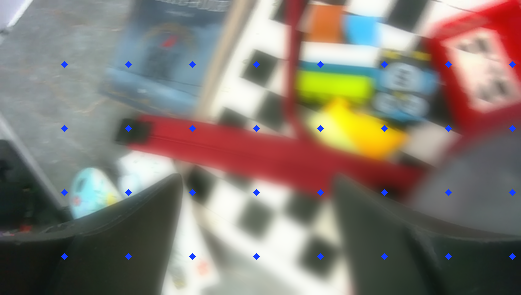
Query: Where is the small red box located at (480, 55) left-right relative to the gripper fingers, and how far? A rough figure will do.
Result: Right by 21 centimeters.
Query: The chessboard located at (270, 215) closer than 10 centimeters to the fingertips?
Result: No.
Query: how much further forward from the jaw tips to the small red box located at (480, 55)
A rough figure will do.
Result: 14 centimeters.
